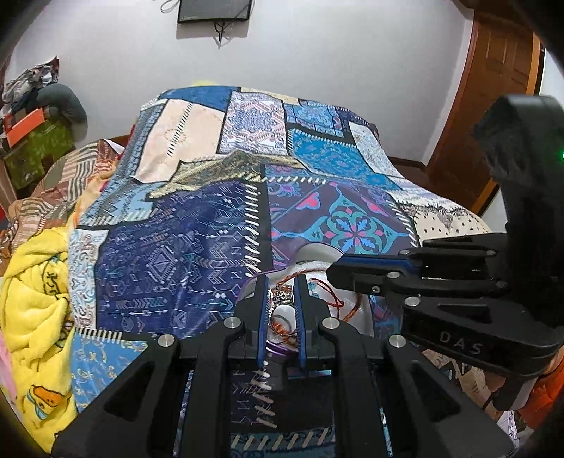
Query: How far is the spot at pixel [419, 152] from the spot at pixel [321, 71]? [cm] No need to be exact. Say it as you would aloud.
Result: one hundred thirty-five centimetres
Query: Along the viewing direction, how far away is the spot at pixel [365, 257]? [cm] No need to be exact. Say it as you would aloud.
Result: fourteen centimetres
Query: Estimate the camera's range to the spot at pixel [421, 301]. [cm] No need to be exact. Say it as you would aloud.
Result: seven centimetres
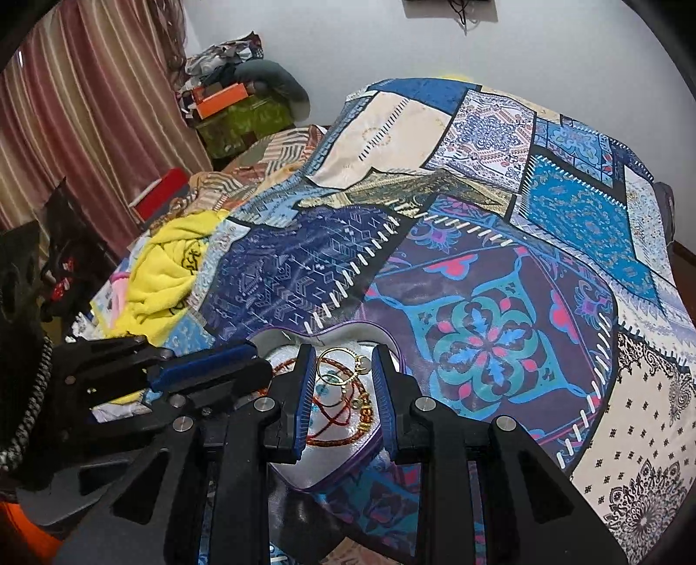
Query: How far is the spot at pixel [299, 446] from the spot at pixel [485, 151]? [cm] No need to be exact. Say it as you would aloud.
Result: fifty centimetres
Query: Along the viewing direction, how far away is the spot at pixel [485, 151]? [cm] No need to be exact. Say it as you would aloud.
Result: thirty-seven centimetres
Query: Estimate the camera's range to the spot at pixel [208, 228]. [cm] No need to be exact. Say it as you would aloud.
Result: forty-two centimetres
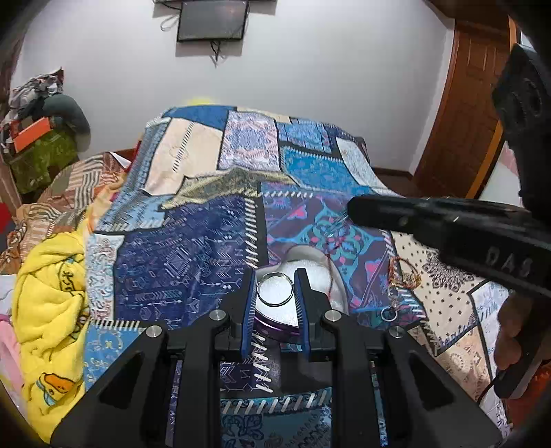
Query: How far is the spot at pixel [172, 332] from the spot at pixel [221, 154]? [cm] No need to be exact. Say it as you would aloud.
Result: fifty-three centimetres
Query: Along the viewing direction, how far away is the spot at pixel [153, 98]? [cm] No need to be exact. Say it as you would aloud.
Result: one hundred one centimetres
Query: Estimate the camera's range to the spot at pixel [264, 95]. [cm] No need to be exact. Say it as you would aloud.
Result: one hundred twenty-two centimetres
